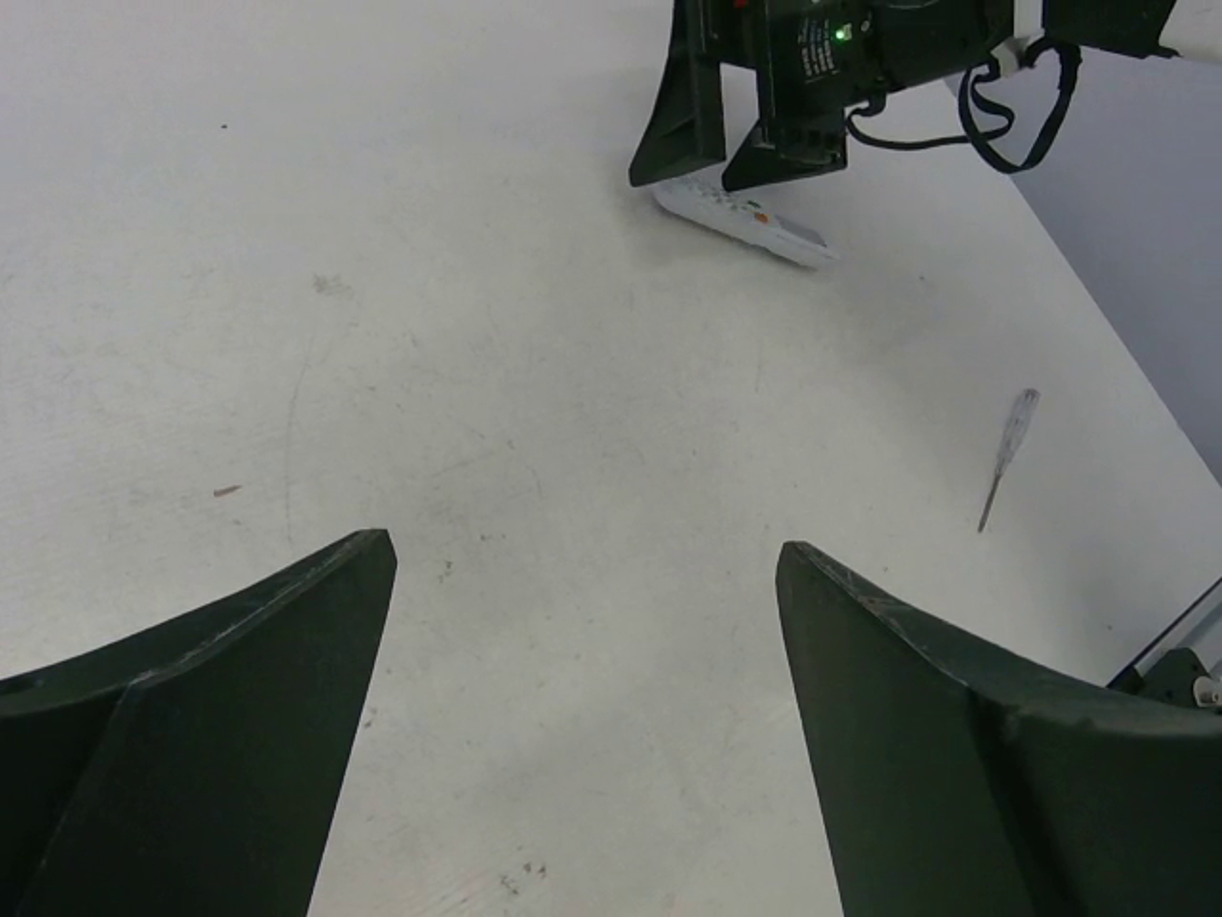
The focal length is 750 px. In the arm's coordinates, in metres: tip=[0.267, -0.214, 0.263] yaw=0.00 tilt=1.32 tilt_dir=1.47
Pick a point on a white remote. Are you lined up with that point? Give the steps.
White remote: at (694, 199)
Spot straight below the gripper: (418, 696)
Offset right in the picture ≈ 0.141 m
Offset up in the picture ≈ 0.328 m
Picture right, in the arm's axes = (cos(yaw), sin(yaw)) = (cos(0.00), sin(0.00)) = (1.000, 0.000)
Picture up, in the arm's axes = (-sin(yaw), cos(yaw)) = (0.000, 1.000)
Move = offset right · picture right + offset up · picture up = 0.141 · (1.000, 0.000) + 0.328 · (0.000, 1.000) = (0.141, 0.328) m
New position = tip + move = (0.267, -0.214) + (0.141, 0.328) = (0.408, 0.114) m
Length of the move = √(0.141² + 0.328²) = 0.357 m
Lined up (within 0.02 m)? 0.357 ≥ 0.02, so no
